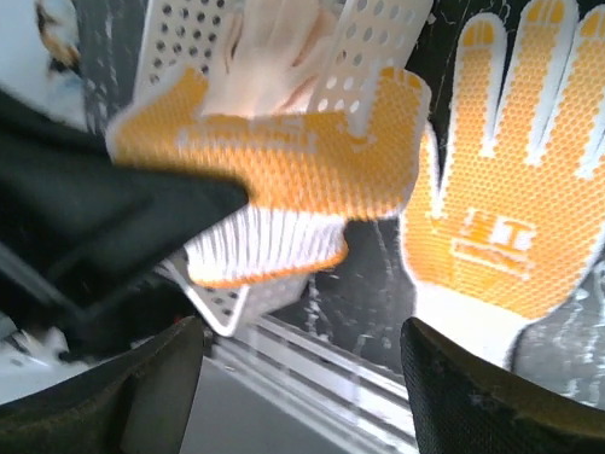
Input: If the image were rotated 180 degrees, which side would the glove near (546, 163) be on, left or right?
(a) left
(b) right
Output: a
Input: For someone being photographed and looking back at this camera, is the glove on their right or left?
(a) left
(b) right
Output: a
